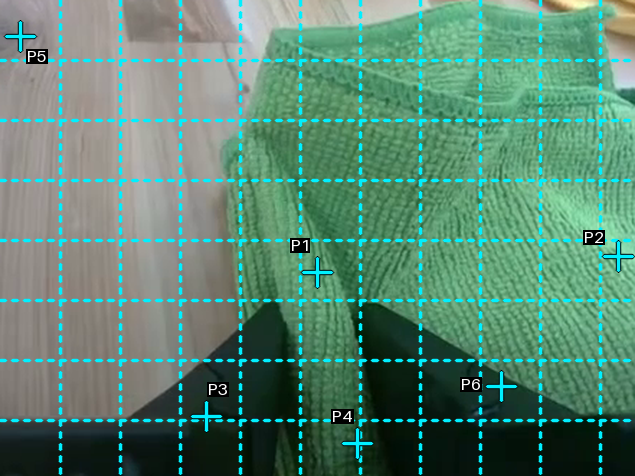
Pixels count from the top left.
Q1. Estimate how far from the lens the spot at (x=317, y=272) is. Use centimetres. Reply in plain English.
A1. Estimated at 9.9 cm.

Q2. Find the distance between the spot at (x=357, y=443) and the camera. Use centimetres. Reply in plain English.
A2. Estimated at 8.9 cm.

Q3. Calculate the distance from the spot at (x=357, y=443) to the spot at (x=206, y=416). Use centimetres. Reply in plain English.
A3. I'd say 4.2 cm.

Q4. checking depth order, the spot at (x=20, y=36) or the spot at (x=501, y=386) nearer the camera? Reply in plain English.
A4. Closer: the spot at (x=501, y=386)

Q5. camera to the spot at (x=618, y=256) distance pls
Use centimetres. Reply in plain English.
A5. Roughly 12.7 cm.

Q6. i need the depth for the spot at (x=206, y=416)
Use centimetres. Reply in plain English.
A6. Somewhere near 5.6 cm.

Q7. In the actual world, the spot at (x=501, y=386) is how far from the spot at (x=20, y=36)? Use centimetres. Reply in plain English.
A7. Around 15.6 cm, point to point.

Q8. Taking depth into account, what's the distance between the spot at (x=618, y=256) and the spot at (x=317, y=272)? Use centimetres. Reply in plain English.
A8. I'd say 8.3 cm.

